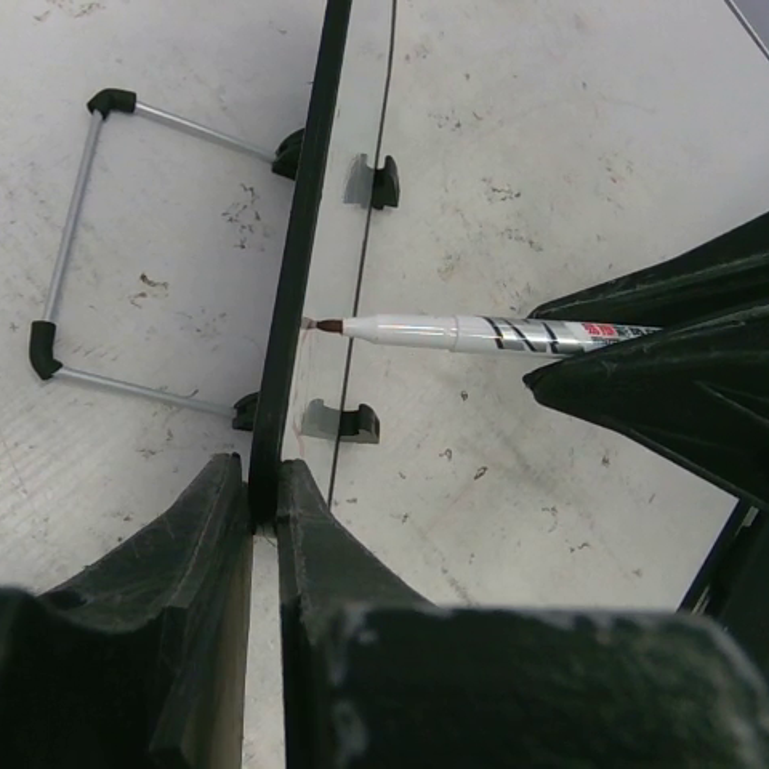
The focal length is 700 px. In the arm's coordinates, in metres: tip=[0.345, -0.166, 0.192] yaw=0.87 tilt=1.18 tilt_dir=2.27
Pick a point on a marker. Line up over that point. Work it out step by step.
Marker: pixel (447, 332)
Going straight down, the gripper lands at: (123, 526)
Offset right in the picture ≈ 0.049 m
Offset up in the picture ≈ 0.038 m
Picture right, in the arm's axes = (cos(yaw), sin(yaw)) = (cos(0.87), sin(0.87)) = (0.645, 0.764)
Picture up, in the arm's axes = (-sin(yaw), cos(yaw)) = (-0.764, 0.645)
Move = offset right · picture right + offset up · picture up = 0.049 · (0.645, 0.764) + 0.038 · (-0.764, 0.645) = (0.003, 0.062) m
Goal = tip + move = (0.345, -0.166) + (0.003, 0.062) = (0.348, -0.104) m
Distance to move = √(0.003² + 0.062²) = 0.062 m
Lined up to begin with (within 0.02 m)? 0.062 ≥ 0.02, so no
